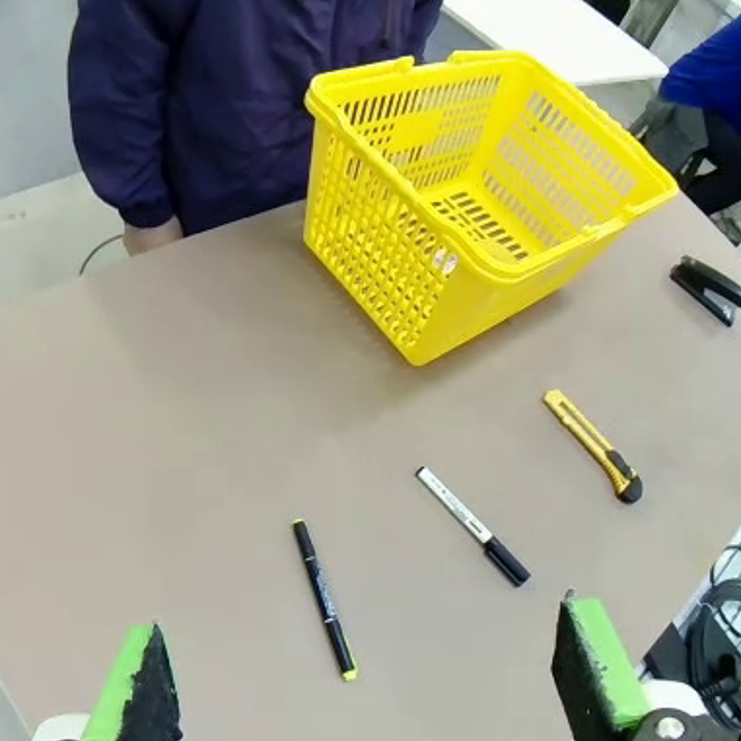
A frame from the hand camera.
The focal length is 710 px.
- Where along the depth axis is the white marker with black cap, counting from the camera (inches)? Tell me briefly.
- Maybe 23.5 inches.
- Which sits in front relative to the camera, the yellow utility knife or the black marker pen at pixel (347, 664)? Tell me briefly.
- The black marker pen, it seems.
